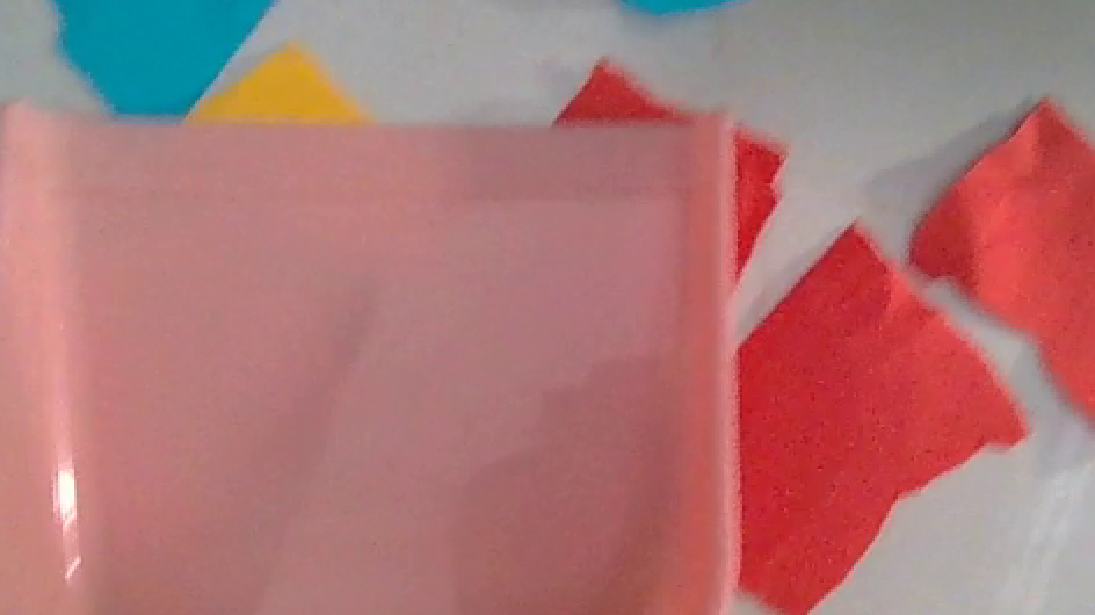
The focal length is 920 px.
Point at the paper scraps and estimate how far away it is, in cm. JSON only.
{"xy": [854, 414], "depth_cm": 19.5}
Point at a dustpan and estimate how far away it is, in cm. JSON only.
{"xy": [367, 425], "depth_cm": 18.9}
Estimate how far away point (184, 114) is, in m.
0.19
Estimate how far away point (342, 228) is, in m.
0.19
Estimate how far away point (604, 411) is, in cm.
19.2
